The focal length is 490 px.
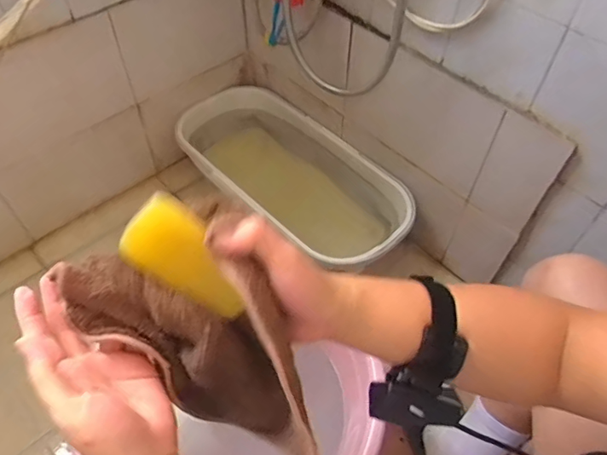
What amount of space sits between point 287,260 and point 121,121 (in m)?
0.745

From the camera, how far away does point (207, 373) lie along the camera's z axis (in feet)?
1.282

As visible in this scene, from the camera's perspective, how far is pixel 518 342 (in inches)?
15.35

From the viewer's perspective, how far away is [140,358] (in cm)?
39.8

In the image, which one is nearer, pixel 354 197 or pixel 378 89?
pixel 378 89

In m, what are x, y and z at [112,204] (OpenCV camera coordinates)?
(-0.418, -0.051, 1.081)

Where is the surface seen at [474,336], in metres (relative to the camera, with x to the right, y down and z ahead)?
(0.138, 0.089, 0.400)

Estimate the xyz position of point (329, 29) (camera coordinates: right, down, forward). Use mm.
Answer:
(44, -334, 832)

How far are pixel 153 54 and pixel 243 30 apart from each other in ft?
0.672

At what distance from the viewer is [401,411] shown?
387mm

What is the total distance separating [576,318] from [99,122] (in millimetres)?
860

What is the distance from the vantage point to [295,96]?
1.051 meters

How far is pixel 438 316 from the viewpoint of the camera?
0.383m

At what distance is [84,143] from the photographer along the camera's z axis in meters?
0.933

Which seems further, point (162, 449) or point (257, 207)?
point (257, 207)

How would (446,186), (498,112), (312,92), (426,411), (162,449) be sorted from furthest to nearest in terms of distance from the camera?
1. (312,92)
2. (446,186)
3. (498,112)
4. (426,411)
5. (162,449)

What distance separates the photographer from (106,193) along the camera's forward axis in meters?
1.014

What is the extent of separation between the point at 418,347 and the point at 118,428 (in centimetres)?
22.4

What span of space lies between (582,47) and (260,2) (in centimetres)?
56.5

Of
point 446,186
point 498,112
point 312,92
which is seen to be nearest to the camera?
point 498,112

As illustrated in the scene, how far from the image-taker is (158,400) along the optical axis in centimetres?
37.1

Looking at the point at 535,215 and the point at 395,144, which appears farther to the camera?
the point at 395,144

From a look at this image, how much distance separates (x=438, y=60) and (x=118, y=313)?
1.952 ft
